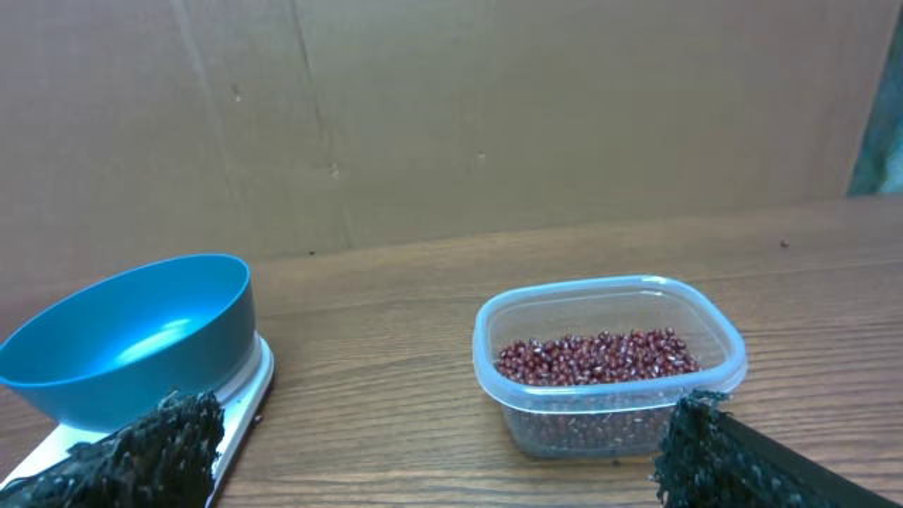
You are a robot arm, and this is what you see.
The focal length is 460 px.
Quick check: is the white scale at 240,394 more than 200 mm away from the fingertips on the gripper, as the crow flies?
Yes
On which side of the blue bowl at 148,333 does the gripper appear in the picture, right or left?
Right
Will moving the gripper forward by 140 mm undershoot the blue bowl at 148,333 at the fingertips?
Yes
